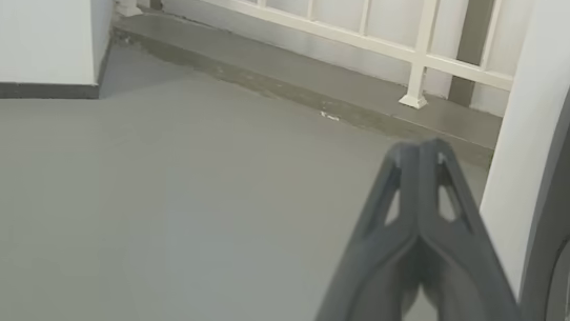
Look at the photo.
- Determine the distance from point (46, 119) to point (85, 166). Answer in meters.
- 0.209 m
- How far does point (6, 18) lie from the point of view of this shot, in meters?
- 1.234 m
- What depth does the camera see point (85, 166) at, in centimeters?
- 111.2 cm
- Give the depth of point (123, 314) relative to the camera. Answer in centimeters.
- 82.7 cm
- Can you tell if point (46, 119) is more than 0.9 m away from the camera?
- yes
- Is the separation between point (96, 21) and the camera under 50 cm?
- no
